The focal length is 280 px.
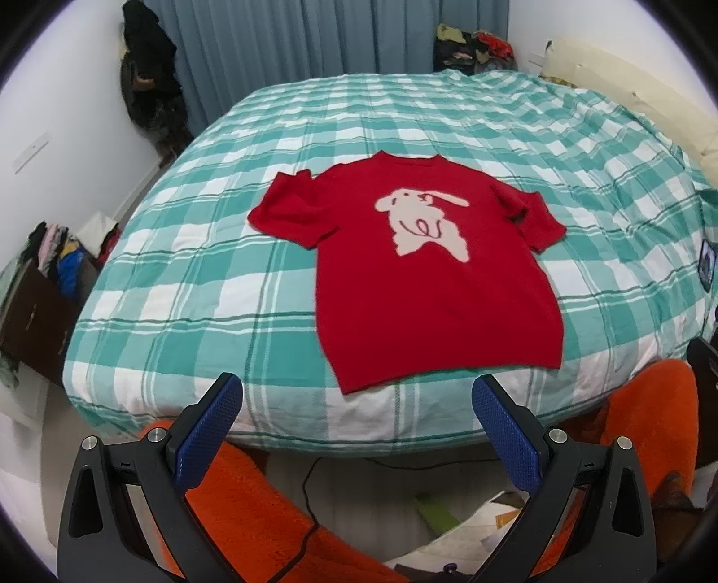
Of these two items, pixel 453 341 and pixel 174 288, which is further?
pixel 174 288

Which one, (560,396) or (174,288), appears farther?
(174,288)

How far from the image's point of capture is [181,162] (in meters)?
0.713

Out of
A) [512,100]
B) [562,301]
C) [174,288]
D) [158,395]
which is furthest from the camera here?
[512,100]

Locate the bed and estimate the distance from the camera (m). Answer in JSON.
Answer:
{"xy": [515, 134], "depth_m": 0.679}

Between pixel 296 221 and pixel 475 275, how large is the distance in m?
0.295

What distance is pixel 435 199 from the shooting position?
1.550ft

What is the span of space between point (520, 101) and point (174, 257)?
1378mm

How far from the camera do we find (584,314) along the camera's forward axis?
12.15 inches

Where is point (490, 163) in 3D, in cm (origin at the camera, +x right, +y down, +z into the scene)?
(32.9, -32.3, 56.4)

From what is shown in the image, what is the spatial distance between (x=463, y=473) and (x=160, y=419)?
0.704 m

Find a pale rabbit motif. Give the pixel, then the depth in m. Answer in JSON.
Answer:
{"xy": [424, 224], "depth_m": 0.426}

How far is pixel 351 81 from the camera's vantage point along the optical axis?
1128mm

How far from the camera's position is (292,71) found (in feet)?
5.572

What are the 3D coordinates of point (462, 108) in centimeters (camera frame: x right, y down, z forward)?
(40.7, -71.4, 82.1)

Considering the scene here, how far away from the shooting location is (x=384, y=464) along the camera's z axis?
63.1 centimetres

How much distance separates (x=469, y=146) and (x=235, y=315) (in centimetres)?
68.9

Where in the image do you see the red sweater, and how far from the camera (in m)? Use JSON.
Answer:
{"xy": [430, 305], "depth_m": 0.327}

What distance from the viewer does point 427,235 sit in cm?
40.6

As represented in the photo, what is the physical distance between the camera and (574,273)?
353mm
